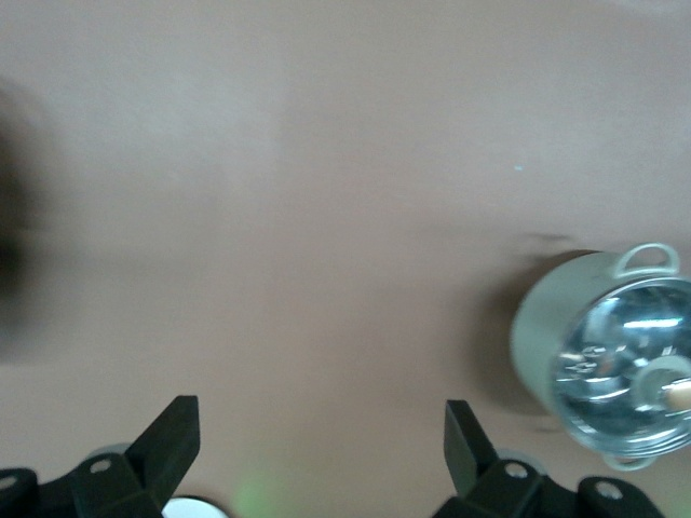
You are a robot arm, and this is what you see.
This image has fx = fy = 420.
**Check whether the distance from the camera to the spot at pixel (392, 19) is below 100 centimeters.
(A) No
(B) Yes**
(B) Yes

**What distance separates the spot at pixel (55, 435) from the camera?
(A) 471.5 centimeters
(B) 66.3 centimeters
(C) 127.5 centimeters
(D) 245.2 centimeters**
(B) 66.3 centimeters

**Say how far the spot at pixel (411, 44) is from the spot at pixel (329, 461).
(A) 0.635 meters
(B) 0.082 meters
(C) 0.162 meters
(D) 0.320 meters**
(A) 0.635 meters

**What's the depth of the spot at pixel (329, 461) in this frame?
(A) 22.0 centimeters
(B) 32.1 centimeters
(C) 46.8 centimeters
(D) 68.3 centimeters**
(D) 68.3 centimeters

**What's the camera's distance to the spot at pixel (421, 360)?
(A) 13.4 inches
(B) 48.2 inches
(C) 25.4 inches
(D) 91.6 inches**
(C) 25.4 inches

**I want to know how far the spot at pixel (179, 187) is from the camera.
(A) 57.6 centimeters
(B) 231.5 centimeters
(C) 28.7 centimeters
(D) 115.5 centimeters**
(A) 57.6 centimeters

